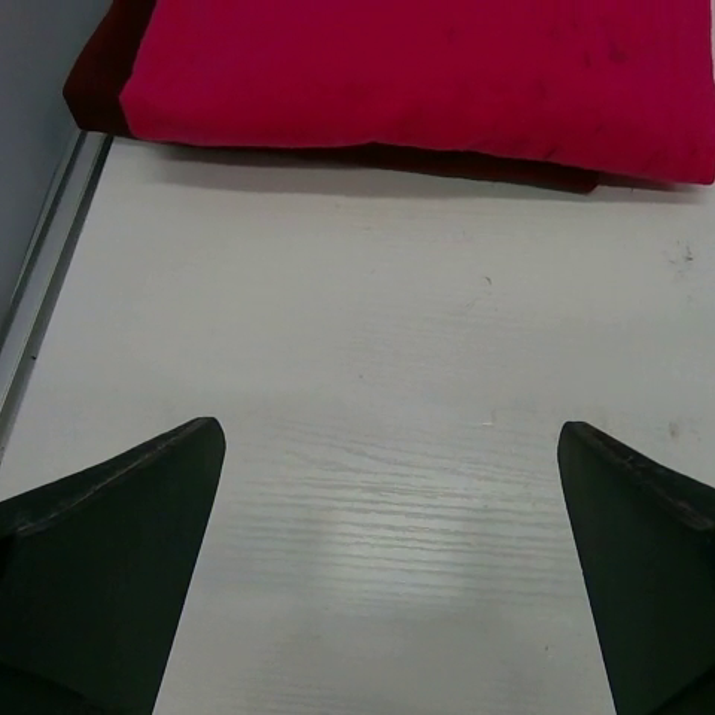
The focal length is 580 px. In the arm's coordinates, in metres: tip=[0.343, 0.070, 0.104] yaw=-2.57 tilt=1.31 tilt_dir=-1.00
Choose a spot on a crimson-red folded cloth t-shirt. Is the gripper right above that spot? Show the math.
Crimson-red folded cloth t-shirt: at (417, 67)
Going straight down, the gripper lands at: (395, 504)
Offset right in the image ≈ 0.007 m
Offset up in the image ≈ 0.169 m
Image right, in the arm's axes = (cos(yaw), sin(yaw)) = (cos(-2.57), sin(-2.57)) = (-0.841, -0.541)
Image up, in the arm's axes = (-sin(yaw), cos(yaw)) = (0.541, -0.841)
Move = offset right × image right + offset up × image up = 0.007 × (-0.841, -0.541) + 0.169 × (0.541, -0.841) = (0.086, -0.146) m
Goal = tip + move = (0.343, 0.070) + (0.086, -0.146) = (0.429, -0.076) m
Length of the move = √(0.086² + (-0.146)²) = 0.169 m
Lined up (within 0.02 m)? 0.169 ≥ 0.02, so no
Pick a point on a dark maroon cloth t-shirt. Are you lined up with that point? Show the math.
Dark maroon cloth t-shirt: at (93, 82)
Going straight down, the gripper lands at: (395, 504)
Offset right in the image ≈ -0.145 m
Offset up in the image ≈ 0.186 m
Image right, in the arm's axes = (cos(yaw), sin(yaw)) = (cos(-2.57), sin(-2.57)) = (-0.841, -0.541)
Image up, in the arm's axes = (-sin(yaw), cos(yaw)) = (0.541, -0.841)
Move = offset right × image right + offset up × image up = -0.145 × (-0.841, -0.541) + 0.186 × (0.541, -0.841) = (0.223, -0.078) m
Goal = tip + move = (0.343, 0.070) + (0.223, -0.078) = (0.566, -0.008) m
Length of the move = √(0.223² + (-0.078)²) = 0.236 m
Lined up (within 0.02 m)? 0.236 ≥ 0.02, so no
